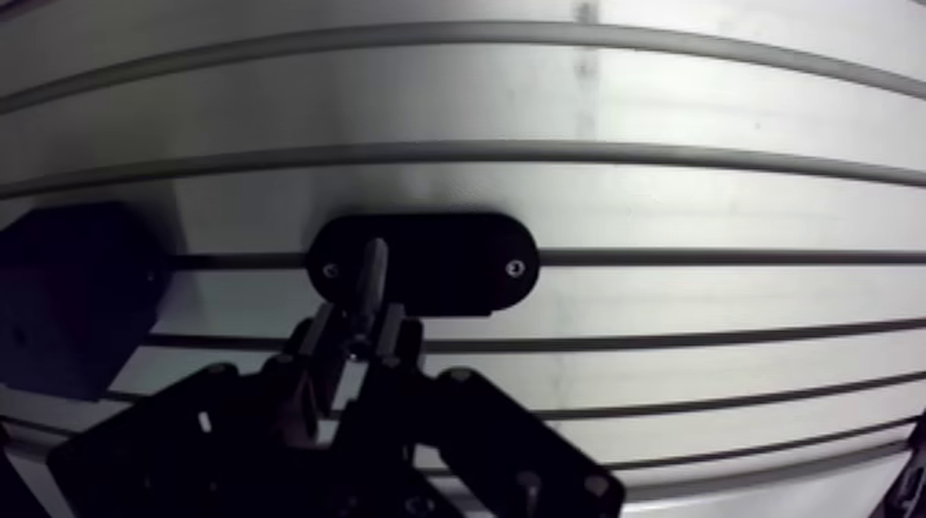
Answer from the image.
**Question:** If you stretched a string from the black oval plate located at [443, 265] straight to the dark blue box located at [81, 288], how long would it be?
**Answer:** Roughly 16.7 centimetres in a straight line.

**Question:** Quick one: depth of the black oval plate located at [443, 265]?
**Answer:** It's roughly 22.8 centimetres from the lens.

